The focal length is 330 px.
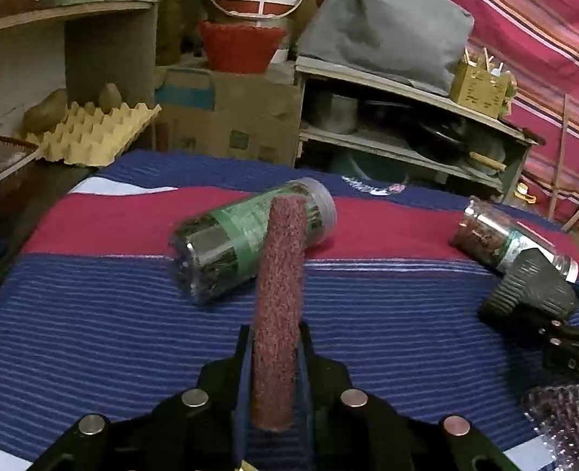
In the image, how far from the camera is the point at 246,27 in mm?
704

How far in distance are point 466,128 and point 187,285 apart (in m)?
1.080

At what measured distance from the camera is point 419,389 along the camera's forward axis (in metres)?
0.196

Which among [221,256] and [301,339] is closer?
[301,339]

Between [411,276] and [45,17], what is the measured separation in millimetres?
545

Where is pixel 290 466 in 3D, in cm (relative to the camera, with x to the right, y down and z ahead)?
(0.2, 12.2, 14.8)

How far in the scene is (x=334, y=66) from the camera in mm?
881

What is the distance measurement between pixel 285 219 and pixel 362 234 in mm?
198

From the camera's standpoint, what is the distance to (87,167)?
511mm

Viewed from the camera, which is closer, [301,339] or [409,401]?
[301,339]

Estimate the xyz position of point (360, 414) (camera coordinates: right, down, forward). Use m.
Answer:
(0.016, 0.040, 0.067)

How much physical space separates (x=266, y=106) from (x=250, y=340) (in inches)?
28.02

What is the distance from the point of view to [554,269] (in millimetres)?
231

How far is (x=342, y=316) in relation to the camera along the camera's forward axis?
239mm

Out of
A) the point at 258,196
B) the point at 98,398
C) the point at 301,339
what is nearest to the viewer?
the point at 301,339

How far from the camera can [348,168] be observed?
1.077 m

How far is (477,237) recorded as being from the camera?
306 mm

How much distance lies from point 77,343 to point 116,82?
0.719 m

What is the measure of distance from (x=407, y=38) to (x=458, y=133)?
0.328m

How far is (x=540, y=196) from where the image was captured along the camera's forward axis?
1301 mm

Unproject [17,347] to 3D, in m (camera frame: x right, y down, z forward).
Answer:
(-0.182, 0.073, 0.161)

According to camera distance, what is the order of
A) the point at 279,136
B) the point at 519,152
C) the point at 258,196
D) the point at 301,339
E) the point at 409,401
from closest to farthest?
the point at 301,339
the point at 409,401
the point at 258,196
the point at 279,136
the point at 519,152

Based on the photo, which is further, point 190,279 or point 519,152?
point 519,152
